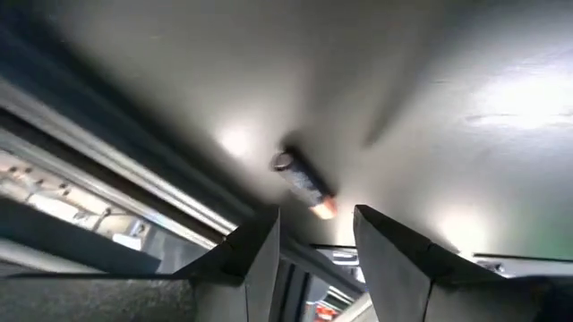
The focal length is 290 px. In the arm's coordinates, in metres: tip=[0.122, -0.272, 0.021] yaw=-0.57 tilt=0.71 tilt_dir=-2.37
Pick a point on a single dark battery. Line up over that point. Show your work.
Single dark battery: at (303, 182)
Where the gripper would land: (324, 157)
Gap right in the picture ≈ -0.006 m
Gap up in the picture ≈ 0.000 m
Picture right, in the arm's axes = (cos(yaw), sin(yaw)) = (cos(-0.57), sin(-0.57)) = (0.842, -0.540)
Picture up, in the arm's axes = (-sin(yaw), cos(yaw)) = (0.540, 0.842)
Move = gap right × picture right + gap up × picture up = -0.006 × (0.842, -0.540) + 0.000 × (0.540, 0.842) = (-0.005, 0.003) m
New position = tip + move = (0.122, -0.272) + (-0.005, 0.003) = (0.117, -0.269) m
Length of the move = √((-0.005)² + 0.003²) = 0.006 m
Lined up before the move (within 0.02 m)? 0.006 < 0.02, so yes
